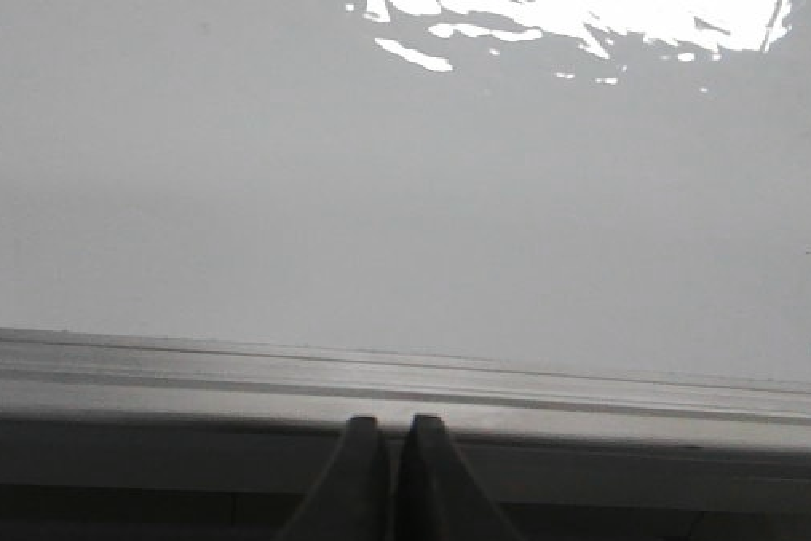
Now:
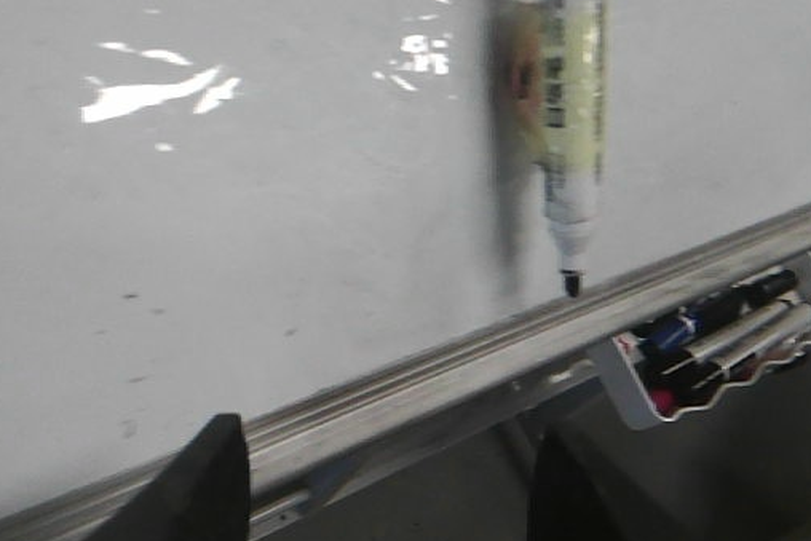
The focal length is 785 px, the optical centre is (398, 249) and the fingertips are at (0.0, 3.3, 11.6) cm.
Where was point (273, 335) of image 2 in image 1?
out of view
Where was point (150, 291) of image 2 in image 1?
out of view
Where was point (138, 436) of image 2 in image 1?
out of view
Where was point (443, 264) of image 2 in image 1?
out of view
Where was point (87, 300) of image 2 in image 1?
[803, 222]
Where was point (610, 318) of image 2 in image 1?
out of view
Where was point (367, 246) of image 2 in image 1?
out of view
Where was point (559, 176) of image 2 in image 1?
out of view
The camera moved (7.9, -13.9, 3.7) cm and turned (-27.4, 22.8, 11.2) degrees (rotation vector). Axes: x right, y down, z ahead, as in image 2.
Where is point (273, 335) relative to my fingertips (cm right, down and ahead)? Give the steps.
Match in image 1: out of view, so can't triangulate
Depth: about 20.5 cm
Right of the camera = (x - centre x) * depth / focal length = (273 - 398) * 20.5 / 785 = -3.3 cm
Down from the camera = (y - centre y) * depth / focal length = (335 - 249) * 20.5 / 785 = 2.2 cm
Offset = (right, down, depth) - fingertips = (-3.3, 2.2, 20.5) - (0.0, 3.3, 11.6) = (-3.3, -1.1, 8.9) cm
Between the fingers? no
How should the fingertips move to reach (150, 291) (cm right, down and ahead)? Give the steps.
Match in image 1: out of view, so can't triangulate
Depth: about 18.3 cm
Right of the camera = (x - centre x) * depth / focal length = (150 - 398) * 18.3 / 785 = -5.8 cm
Down from the camera = (y - centre y) * depth / focal length = (291 - 249) * 18.3 / 785 = 1.0 cm
Offset = (right, down, depth) - fingertips = (-5.8, 1.0, 18.3) - (0.0, 3.3, 11.6) = (-5.8, -2.3, 6.7) cm
Between the fingers? no
